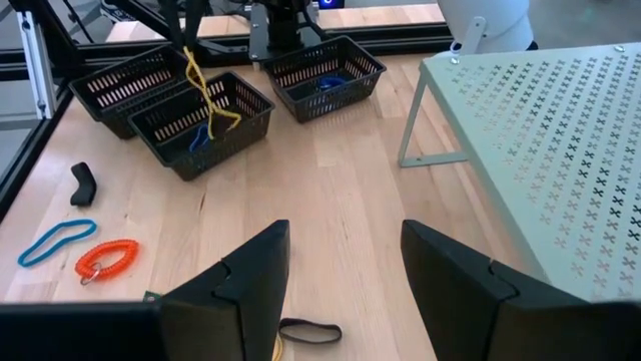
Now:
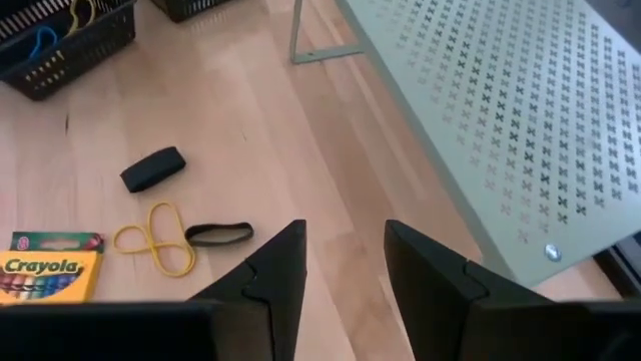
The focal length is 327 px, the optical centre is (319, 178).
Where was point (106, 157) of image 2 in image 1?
[225, 236]
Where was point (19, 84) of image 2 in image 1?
[178, 169]
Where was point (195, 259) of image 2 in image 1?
[282, 351]
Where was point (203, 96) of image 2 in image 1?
[314, 190]
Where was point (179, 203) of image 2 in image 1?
hidden
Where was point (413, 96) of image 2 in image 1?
[534, 235]
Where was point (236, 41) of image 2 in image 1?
[350, 142]
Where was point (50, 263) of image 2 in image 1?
hidden
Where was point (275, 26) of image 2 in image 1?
[387, 130]
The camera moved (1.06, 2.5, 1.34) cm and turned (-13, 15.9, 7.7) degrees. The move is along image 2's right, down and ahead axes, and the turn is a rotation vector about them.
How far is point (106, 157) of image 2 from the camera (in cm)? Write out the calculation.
Same point in image 1: (225, 236)
Lens distortion: small
Without the rotation = (225, 236) rotated by (13, -15.9, -7.7) degrees = (123, 183)
Shift in y = 183 - 157 = 26 px
Pixels from centre = 183 - 178 = 5 px
Depth = (focal length * move down - pixels from centre * move ahead) / shift = (327 * 2.5 - 5 * 1.34) / 26 = (817.5 - 6.7) / 26 = 810.8 / 26 = 31.2 cm
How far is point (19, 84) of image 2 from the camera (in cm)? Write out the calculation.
Same point in image 1: (178, 169)
Lens distortion: small
Without the rotation = (178, 169) rotated by (13, -15.9, -7.7) degrees = (40, 114)
Shift in y = 114 - 84 = 30 px
Pixels from centre = 114 - 178 = -64 px
Depth = (focal length * move down - pixels from centre * move ahead) / shift = (327 * 2.5 - (-64) * 1.34) / 30 = (817.5 - (-85.76)) / 30 = 903.26 / 30 = 30.1 cm
